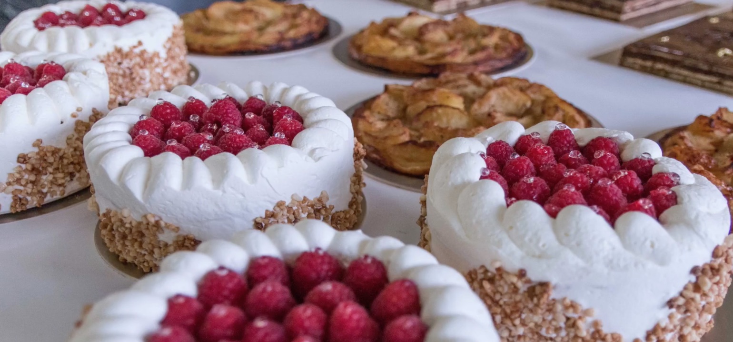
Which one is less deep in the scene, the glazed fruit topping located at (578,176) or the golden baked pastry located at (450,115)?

Looks like the glazed fruit topping.

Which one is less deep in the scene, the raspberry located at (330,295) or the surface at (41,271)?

Looks like the raspberry located at (330,295).

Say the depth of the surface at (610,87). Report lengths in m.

0.815 metres from the camera.

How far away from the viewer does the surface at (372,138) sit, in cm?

Close to 66.7 centimetres.

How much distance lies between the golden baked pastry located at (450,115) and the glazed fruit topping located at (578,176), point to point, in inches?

approx 8.7 inches

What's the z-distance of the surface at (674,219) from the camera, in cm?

I'd estimate 45.4 centimetres.

